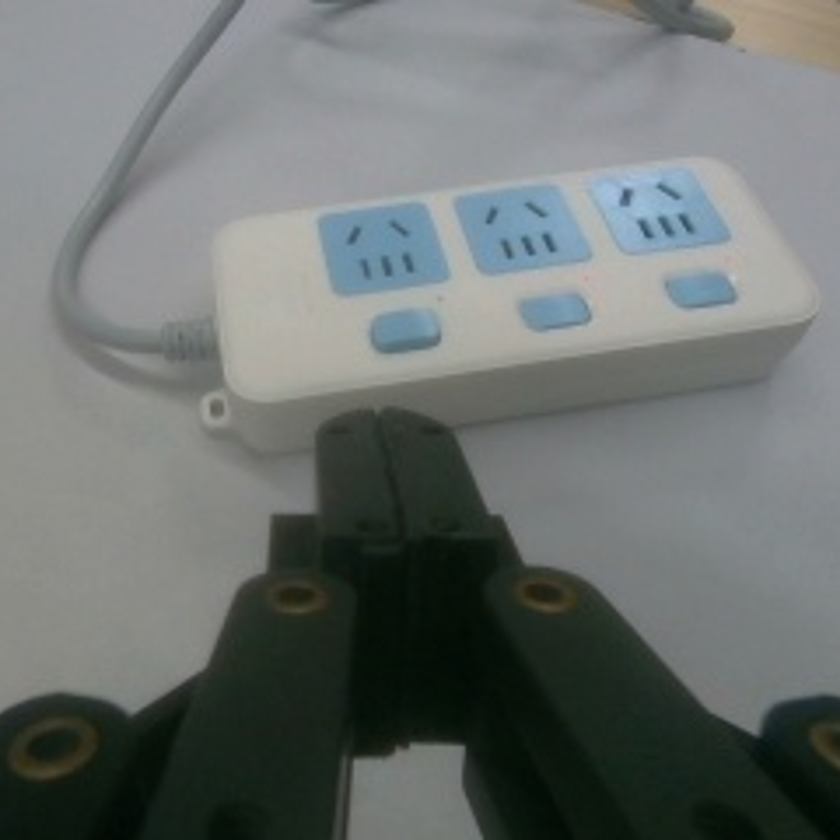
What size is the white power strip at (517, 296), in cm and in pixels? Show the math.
Physical span ≈ 16.6 cm
Opposite edges: (222, 340), (797, 256)
Apparent span = √((797 - 222)² + (340 - 256)²) = 581 px
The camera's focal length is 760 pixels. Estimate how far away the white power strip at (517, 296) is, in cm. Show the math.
Distance from the camera = focal length · physical span / apparent span = 760 · 16.6 / 581 = 21.7 cm
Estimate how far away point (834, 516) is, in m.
0.204
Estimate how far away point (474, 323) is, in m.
0.208
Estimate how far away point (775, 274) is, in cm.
21.3
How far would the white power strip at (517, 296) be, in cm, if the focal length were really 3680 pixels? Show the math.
Distance from the camera = focal length · physical span / apparent span = 3680 · 16.6 / 581 = 105.1 cm
